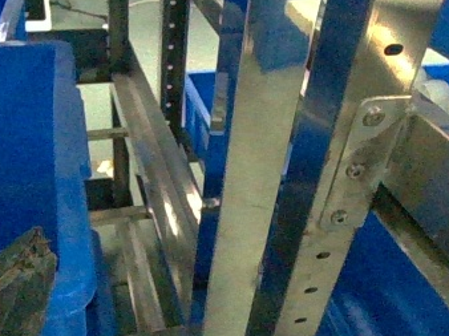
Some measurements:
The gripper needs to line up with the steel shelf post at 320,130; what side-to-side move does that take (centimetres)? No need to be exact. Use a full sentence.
To line the gripper up with the steel shelf post at 320,130, it needs to move 6cm to the right.
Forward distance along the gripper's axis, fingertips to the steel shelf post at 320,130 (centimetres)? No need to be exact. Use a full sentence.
The forward distance from the fingertips along the gripper's axis to the steel shelf post at 320,130 is 24cm.
